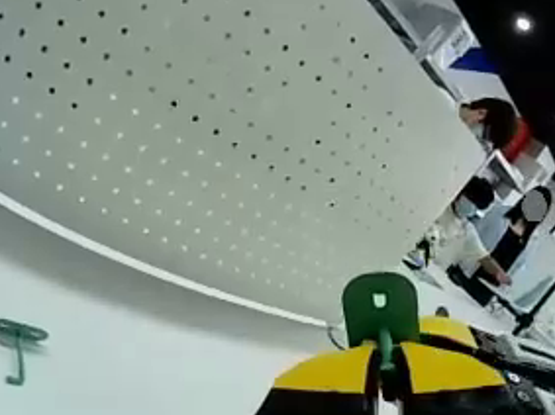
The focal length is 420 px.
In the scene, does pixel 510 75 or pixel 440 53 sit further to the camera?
pixel 510 75

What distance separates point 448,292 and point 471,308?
0.566 ft

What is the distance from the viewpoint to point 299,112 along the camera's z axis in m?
0.412

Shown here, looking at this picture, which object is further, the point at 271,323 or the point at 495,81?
the point at 495,81

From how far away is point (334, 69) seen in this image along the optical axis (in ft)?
1.304

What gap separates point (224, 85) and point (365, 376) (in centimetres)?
32.1

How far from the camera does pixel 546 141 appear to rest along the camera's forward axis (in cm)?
452.5

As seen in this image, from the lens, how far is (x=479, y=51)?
3567 mm

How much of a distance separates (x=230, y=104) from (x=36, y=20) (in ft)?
0.652

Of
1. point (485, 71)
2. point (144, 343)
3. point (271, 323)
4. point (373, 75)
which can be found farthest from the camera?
point (485, 71)

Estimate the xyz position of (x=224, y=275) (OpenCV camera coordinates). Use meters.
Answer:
(-0.066, 0.082, 0.498)

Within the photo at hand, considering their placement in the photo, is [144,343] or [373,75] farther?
[373,75]

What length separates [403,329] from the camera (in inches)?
5.18

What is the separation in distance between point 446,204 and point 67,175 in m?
0.512

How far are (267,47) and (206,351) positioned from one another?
0.303m

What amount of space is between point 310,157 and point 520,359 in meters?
0.333

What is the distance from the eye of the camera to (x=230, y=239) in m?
0.472

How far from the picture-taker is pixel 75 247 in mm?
390

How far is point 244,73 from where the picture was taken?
1.206 feet

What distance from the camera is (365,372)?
0.095 m

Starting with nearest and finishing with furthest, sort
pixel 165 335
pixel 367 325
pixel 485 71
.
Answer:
pixel 367 325, pixel 165 335, pixel 485 71

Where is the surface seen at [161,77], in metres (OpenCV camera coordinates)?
(-0.106, -0.109, 0.343)

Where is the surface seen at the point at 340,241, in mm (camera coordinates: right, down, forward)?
(81, 45, 541)
